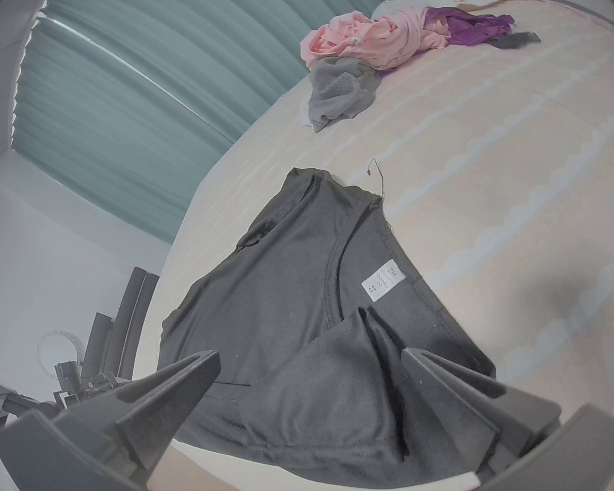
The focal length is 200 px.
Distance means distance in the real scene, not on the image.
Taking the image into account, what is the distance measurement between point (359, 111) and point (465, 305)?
1.103ft

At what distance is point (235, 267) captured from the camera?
315 mm

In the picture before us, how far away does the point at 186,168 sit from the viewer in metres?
1.598

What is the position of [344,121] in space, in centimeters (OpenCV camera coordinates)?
(6.6, -22.0, 32.2)

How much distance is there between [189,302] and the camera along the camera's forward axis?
37.1 centimetres

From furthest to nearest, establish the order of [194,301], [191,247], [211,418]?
[191,247] → [194,301] → [211,418]

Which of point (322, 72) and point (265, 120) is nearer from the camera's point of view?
point (322, 72)

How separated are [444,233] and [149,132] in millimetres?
2049

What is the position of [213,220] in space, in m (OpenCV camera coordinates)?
(-0.279, -0.078, 0.564)

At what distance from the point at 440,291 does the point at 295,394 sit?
137 millimetres

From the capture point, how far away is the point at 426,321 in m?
0.116

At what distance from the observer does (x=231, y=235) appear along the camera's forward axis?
15.74 inches

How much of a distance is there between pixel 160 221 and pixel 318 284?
257.8cm

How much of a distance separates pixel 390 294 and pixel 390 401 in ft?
0.245

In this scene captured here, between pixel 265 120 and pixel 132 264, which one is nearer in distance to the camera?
pixel 265 120

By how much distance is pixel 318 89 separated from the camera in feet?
1.053

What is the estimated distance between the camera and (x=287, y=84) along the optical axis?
46.30 inches

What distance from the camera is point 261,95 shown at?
47.90 inches

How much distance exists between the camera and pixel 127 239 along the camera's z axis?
184.5cm

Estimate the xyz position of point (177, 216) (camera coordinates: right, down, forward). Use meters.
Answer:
(-1.481, -0.342, 2.035)

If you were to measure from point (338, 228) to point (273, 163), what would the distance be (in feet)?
1.048

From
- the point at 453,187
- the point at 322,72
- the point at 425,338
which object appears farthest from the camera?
the point at 322,72

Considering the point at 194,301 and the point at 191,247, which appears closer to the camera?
the point at 194,301
